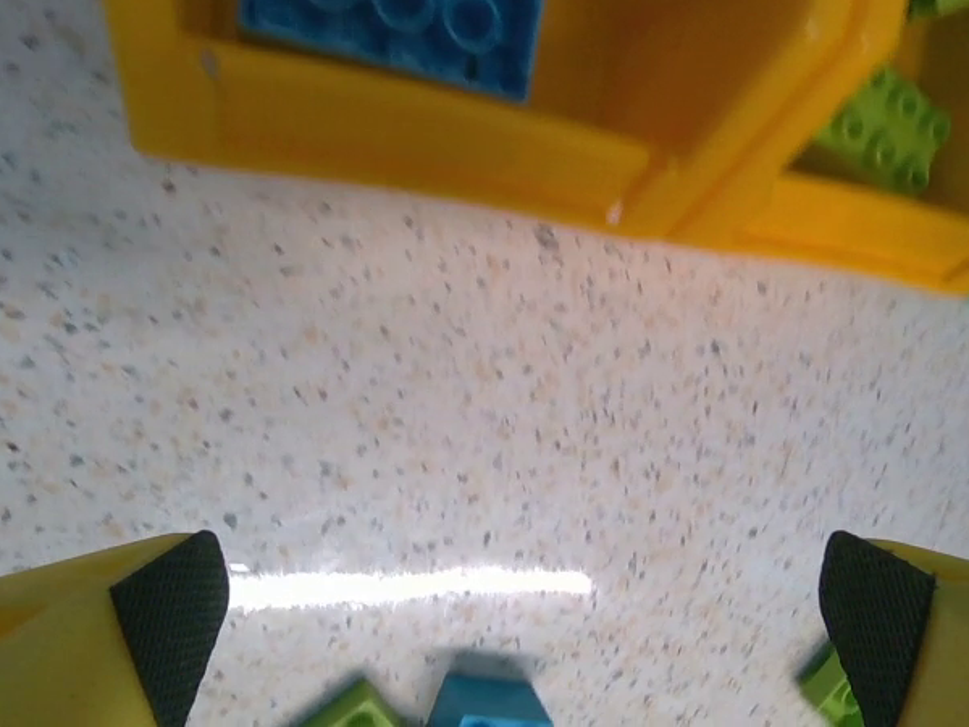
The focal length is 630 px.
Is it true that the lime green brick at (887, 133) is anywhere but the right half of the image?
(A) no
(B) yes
A
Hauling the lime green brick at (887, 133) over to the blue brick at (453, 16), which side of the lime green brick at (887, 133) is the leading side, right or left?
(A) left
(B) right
A
